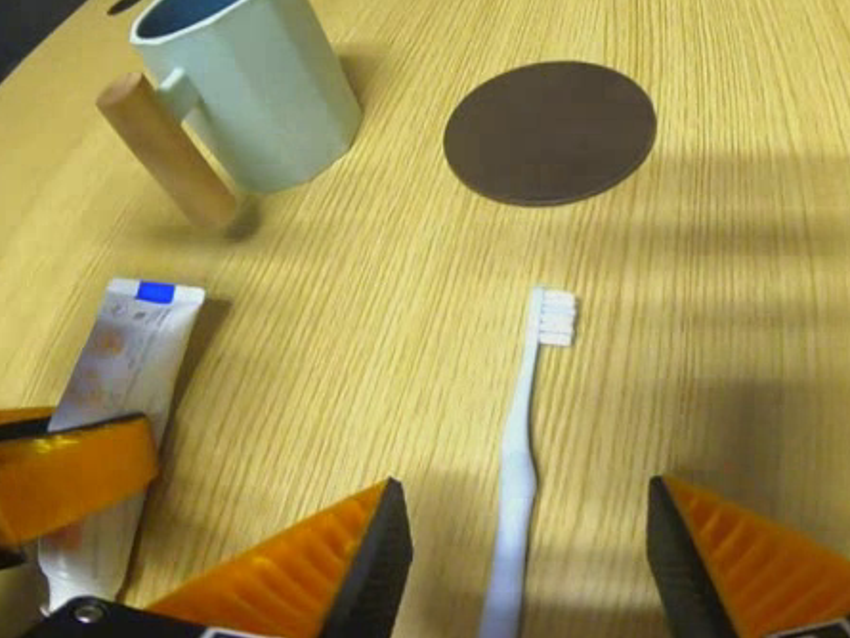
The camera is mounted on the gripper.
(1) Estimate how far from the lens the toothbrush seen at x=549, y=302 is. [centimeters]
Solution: ~20.3 centimeters.
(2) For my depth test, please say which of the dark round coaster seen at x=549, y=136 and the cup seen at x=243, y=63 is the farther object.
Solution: The dark round coaster.
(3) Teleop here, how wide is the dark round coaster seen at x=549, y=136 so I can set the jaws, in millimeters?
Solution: ~92 millimeters.
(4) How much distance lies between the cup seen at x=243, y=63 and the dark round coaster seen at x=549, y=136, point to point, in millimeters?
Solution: ~133 millimeters.
